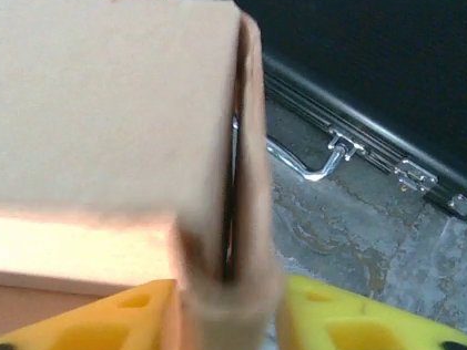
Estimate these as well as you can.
TCP correction for the box at 34,90	50 mm left / 35 mm up
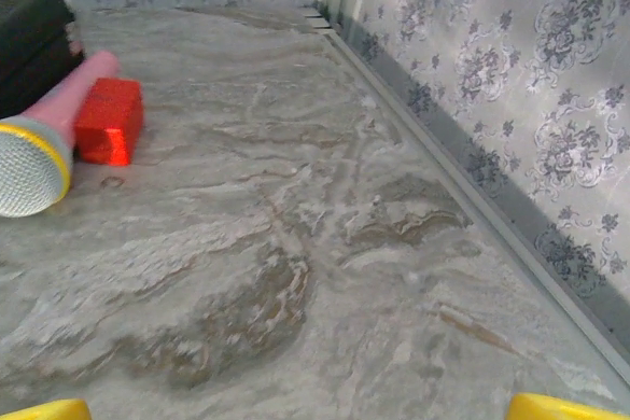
TCP correction for the small red block at 109,121	119 mm left / 38 mm up
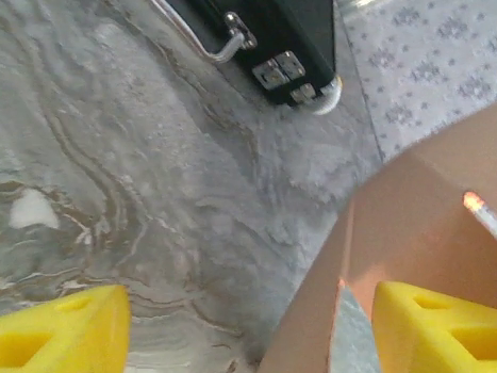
TCP correction for the metal handle at 168,12	57 mm left / 32 mm up
